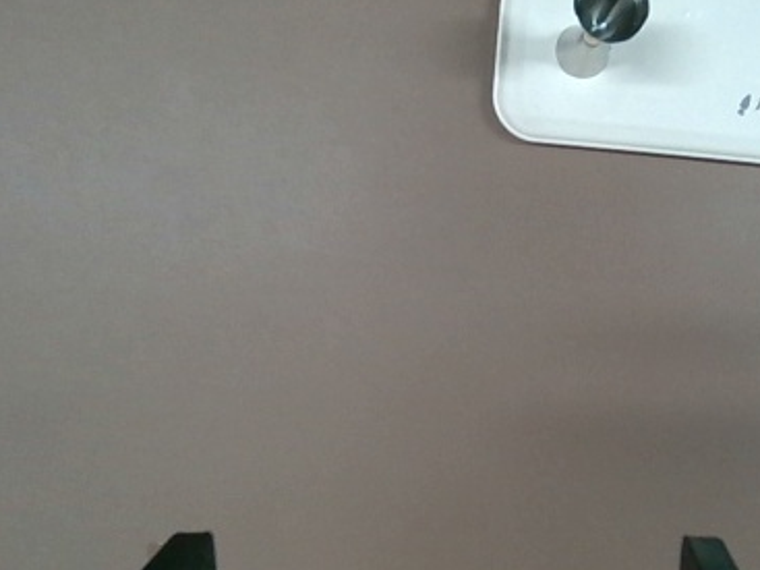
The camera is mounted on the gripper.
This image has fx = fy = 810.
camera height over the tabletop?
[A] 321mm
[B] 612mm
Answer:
B
